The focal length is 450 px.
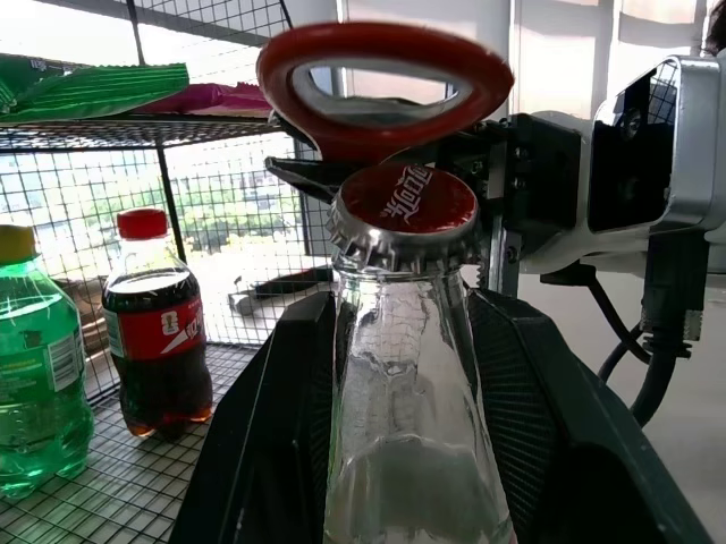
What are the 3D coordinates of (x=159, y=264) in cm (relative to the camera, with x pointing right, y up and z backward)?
(-13.5, 0.5, -29.7)

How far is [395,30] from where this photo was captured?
0.06 meters

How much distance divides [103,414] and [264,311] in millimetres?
231

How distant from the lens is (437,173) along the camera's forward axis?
3.68 inches

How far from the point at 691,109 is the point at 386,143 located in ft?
0.27

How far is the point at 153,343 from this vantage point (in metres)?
0.29

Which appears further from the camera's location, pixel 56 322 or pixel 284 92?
pixel 56 322

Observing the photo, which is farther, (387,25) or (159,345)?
(159,345)

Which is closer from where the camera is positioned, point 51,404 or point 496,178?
point 496,178

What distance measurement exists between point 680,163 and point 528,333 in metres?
0.08

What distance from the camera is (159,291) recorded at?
11.28 inches

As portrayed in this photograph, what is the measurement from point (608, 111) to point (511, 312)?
10.1 centimetres

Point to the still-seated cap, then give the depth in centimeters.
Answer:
(402,206), 8.7 centimeters

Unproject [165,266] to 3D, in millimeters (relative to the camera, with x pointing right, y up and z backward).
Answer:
(-132, 4, -299)

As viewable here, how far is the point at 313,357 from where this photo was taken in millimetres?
75

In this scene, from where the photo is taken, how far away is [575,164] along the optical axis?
15.9 centimetres

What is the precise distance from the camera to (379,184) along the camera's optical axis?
0.302ft

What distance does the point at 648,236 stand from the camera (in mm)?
140
